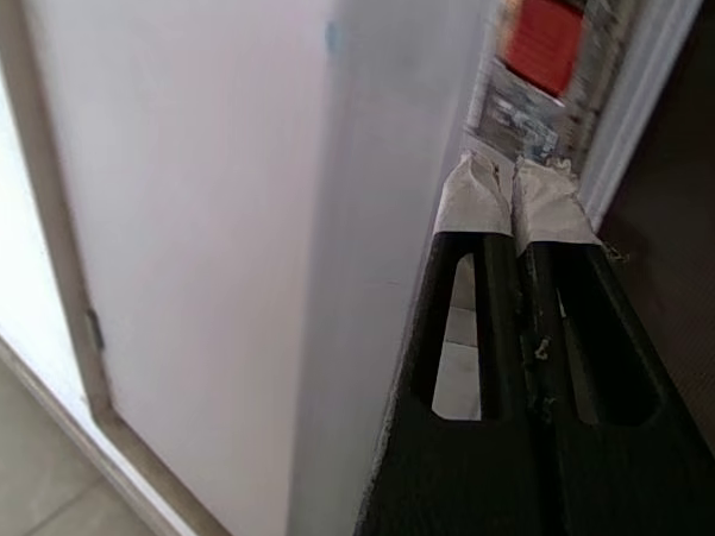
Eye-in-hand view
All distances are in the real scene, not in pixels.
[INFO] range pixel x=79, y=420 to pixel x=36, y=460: 9 centimetres
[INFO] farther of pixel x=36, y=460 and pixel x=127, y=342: Pixel x=36, y=460
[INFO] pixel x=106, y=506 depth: 134 centimetres
